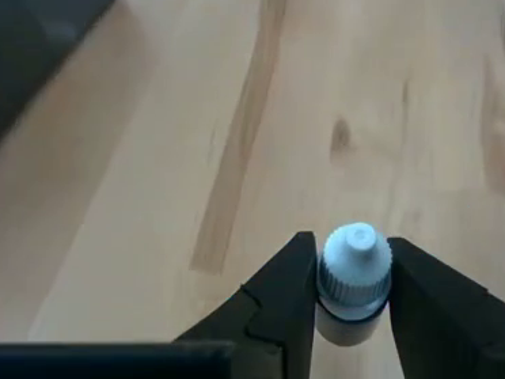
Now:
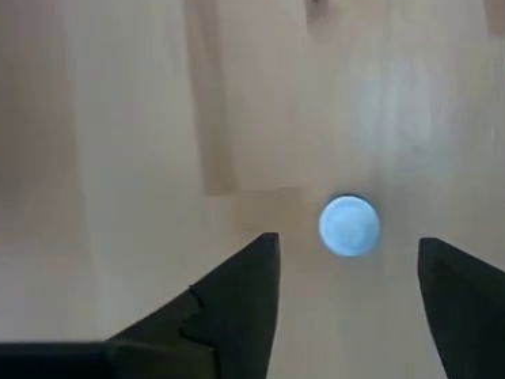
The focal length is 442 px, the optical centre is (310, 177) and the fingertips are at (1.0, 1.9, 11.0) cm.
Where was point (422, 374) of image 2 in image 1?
out of view
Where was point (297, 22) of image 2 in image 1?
[322, 149]
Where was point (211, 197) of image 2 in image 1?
[194, 272]
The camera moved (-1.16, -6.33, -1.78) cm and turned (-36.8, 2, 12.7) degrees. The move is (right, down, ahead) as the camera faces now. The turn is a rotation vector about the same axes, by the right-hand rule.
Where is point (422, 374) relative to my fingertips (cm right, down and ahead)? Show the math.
Match in image 1: out of view, so can't triangulate
Depth by eye ≈ 16.4 cm
Right of the camera = (x - centre x) · depth / focal length = (422 - 310) · 16.4 / 442 = 4.2 cm
Down from the camera = (y - centre y) · depth / focal length = (374 - 177) · 16.4 / 442 = 7.3 cm
From the fingertips = (right, down, depth) - fingertips = (4.2, 7.3, 16.4) - (1.0, 1.9, 11.0) = (3.2, 5.4, 5.4) cm
Between the fingers? no
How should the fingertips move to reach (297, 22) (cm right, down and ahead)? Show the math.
Match in image 1: (322, 149)
Lens distortion: small
With the camera's turn undone = (322, 149) rotated by (36.8, -2, -12.7) degrees = (260, -197)
Disparity in y = -197 - 22 = -219 px
Pixels from centre = -197 - 177 = -374 px
Depth = (focal length · move down - pixels from centre · move ahead) / disparity = (442 · (-6.33) - (-374) · (-1.78)) / (-219) = (-2797.86 - 665.72) / (-219) = -3463.58 / (-219) = 15.8 cm
Right of the camera = (x - centre x) · depth / focal length = (297 - 310) · 15.8 / 442 = -0.5 cm
Down from the camera = (y - centre y) · depth / focal length = (22 - 177) · 15.8 / 442 = -5.5 cm
From the fingertips = (right, down, depth) - fingertips = (-0.5, -5.5, 15.8) - (1.0, 1.9, 11.0) = (-1.5, -7.4, 4.8) cm
Between the fingers? no
